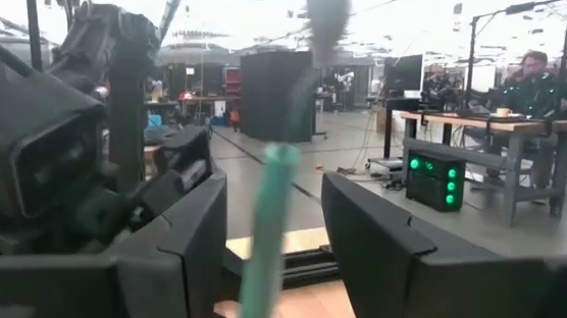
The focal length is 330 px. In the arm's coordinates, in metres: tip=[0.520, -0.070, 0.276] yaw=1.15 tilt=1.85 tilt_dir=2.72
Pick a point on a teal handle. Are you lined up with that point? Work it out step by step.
Teal handle: at (264, 265)
Going straight down, the gripper lands at: (280, 193)
Gap right in the image: about -0.006 m
Gap up in the image: about 0.002 m
Image right, in the arm's axes = (cos(yaw), sin(yaw)) = (cos(1.15), sin(1.15)) = (0.408, 0.913)
Image up, in the arm's axes = (-sin(yaw), cos(yaw)) = (-0.913, 0.408)
Move = gap right * image right + gap up * image up = -0.006 * (0.408, 0.913) + 0.002 * (-0.913, 0.408) = (-0.004, -0.005) m
New position = tip + move = (0.520, -0.070) + (-0.004, -0.005) = (0.516, -0.075) m
Distance to move = sqrt((-0.004)^2 + (-0.005)^2) = 0.006 m
Lined up (within 0.02 m)? 0.006 < 0.02, so yes
